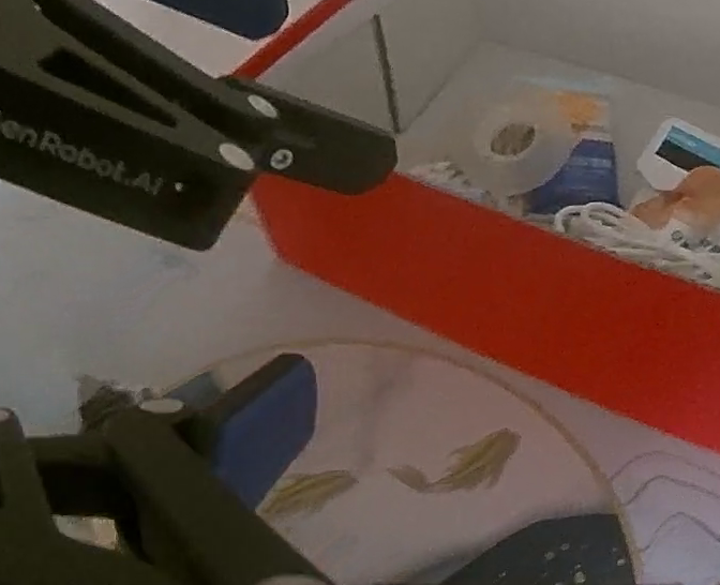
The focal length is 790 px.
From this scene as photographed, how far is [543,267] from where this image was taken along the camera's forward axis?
0.861 feet

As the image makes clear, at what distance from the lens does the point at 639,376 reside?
0.284 meters

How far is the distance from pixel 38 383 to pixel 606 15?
36.9cm

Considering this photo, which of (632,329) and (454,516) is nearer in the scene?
(632,329)

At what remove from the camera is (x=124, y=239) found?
1.448 feet

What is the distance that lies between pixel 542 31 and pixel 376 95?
0.387 feet

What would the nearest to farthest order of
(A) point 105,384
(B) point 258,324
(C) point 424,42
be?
(A) point 105,384 < (B) point 258,324 < (C) point 424,42

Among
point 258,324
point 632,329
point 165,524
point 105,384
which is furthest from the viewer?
point 258,324

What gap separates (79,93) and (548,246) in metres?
0.168

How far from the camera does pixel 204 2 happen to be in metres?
0.226

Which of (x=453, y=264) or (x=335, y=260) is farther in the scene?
(x=335, y=260)

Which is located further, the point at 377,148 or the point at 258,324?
the point at 258,324

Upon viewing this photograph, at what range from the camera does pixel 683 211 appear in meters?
0.316

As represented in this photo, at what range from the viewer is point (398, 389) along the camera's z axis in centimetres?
35.1

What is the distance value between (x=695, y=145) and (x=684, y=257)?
6.1 centimetres

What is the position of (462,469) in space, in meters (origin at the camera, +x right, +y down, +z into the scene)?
(0.040, 0.073, 0.321)

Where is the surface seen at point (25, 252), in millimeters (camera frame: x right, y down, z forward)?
(-204, -18, 453)

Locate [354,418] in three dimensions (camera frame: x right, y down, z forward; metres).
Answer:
(-0.004, 0.055, 0.347)

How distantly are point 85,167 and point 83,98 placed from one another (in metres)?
0.012

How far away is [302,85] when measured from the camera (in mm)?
366

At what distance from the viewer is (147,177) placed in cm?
13.4

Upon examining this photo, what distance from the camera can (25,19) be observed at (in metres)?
0.126

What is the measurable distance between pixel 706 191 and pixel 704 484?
127mm
